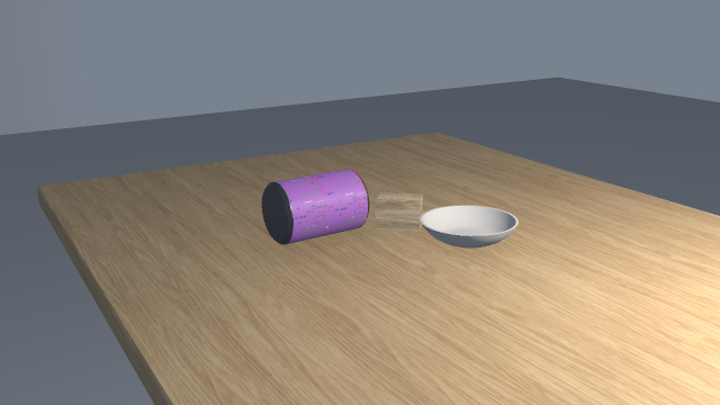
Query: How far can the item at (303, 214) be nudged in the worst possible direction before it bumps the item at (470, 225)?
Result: 0.062 m
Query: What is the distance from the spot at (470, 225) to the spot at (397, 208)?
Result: 0.092 m
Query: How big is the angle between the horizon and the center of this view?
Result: 17°
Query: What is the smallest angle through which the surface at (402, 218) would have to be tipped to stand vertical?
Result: 0°
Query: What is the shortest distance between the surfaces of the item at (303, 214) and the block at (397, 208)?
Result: 0.013 m
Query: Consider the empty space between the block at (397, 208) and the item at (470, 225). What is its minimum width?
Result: 0.006 m
